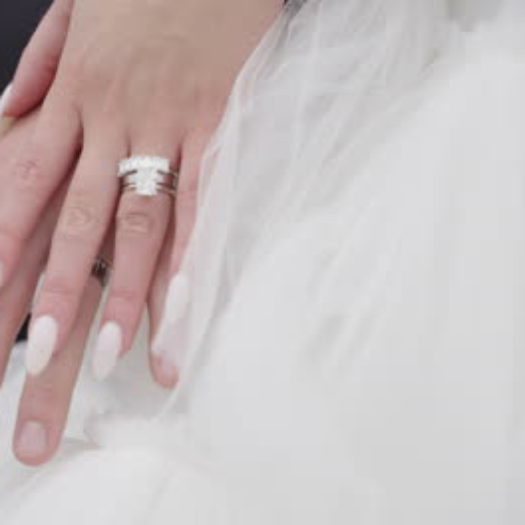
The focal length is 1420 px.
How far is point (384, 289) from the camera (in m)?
0.426
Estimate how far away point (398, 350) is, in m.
0.415
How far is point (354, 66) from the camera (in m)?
0.485
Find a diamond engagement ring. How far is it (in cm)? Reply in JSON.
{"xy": [148, 175], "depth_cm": 48.7}
